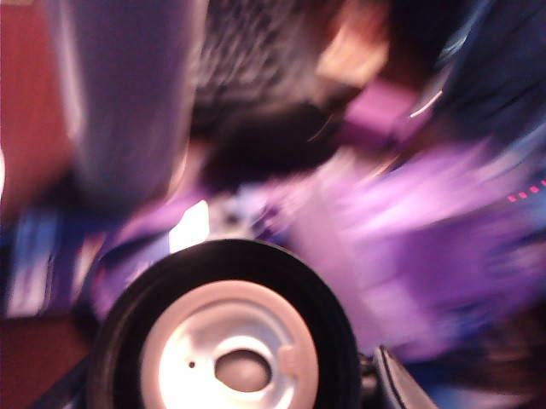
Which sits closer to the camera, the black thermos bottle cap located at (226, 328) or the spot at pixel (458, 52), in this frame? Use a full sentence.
Of the black thermos bottle cap located at (226, 328) and the spot at pixel (458, 52), the lower depth value goes to the black thermos bottle cap located at (226, 328).

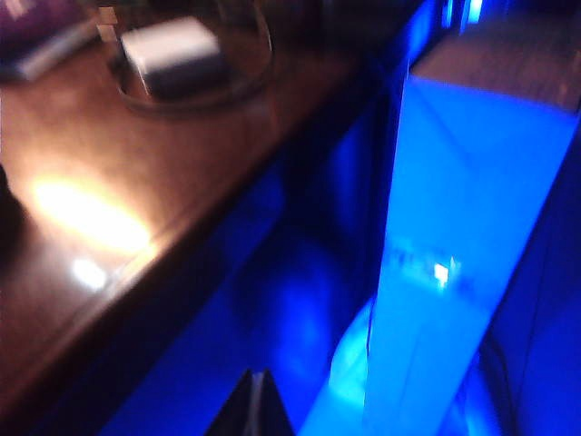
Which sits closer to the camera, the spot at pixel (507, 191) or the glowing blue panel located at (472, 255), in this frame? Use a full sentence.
Of the spot at pixel (507, 191) and the glowing blue panel located at (472, 255), the lower depth value goes to the spot at pixel (507, 191).

